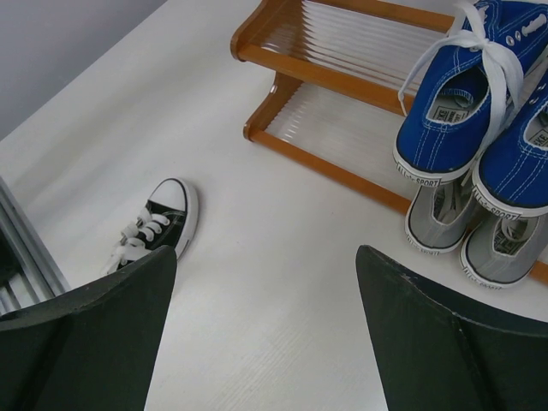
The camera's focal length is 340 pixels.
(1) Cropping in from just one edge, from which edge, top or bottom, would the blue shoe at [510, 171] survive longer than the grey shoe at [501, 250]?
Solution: Bottom
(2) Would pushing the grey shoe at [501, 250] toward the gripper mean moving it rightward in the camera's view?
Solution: No
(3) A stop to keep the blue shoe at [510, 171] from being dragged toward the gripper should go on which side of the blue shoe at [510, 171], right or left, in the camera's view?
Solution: Left
